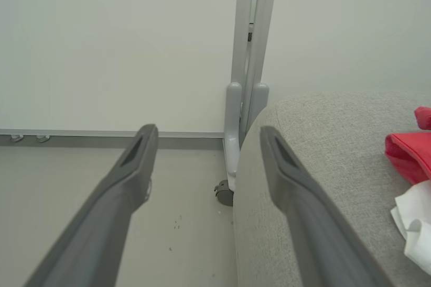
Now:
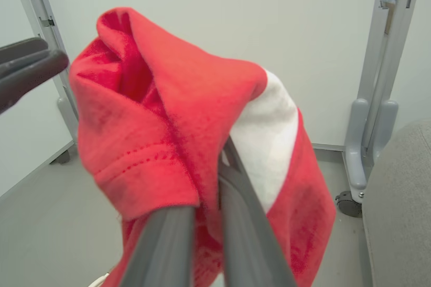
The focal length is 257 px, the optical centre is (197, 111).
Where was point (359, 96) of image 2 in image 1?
[232, 80]
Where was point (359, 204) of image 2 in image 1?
[233, 193]
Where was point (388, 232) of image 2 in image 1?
[245, 233]
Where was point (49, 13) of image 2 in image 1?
out of view
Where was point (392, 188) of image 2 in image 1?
[249, 181]
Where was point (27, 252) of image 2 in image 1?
out of view
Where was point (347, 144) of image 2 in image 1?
[226, 131]
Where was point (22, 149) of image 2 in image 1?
out of view
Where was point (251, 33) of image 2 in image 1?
[111, 7]
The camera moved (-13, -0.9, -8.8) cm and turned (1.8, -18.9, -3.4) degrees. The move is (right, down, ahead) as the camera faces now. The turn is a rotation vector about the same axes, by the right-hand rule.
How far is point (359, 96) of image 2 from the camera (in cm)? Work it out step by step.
Match in image 1: (232, 80)
Lens distortion: small
Without the rotation = (232, 80) rotated by (-1.8, 18.9, 3.4) degrees = (327, 90)
Disparity in x = 327 − 359 = -32 px
Pixels from centre = 327 − 197 = 130 px
Depth = (focal length × move right − pixels from centre × move ahead) / disparity = (257 × (-13) − 130 × (-8.8)) / (-32) = (-3341 − (-1144)) / (-32) = -2197 / (-32) = 68.7 cm
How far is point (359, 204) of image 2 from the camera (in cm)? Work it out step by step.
Match in image 1: (233, 193)
Lens distortion: small
Without the rotation = (233, 193) rotated by (-1.8, 18.9, 3.4) degrees = (322, 216)
Disparity in x = 322 − 359 = -37 px
Pixels from centre = 322 − 197 = 125 px
Depth = (focal length × move right − pixels from centre × move ahead) / disparity = (257 × (-13) − 125 × (-8.8)) / (-37) = (-3341 − (-1100)) / (-37) = -2241 / (-37) = 60.6 cm
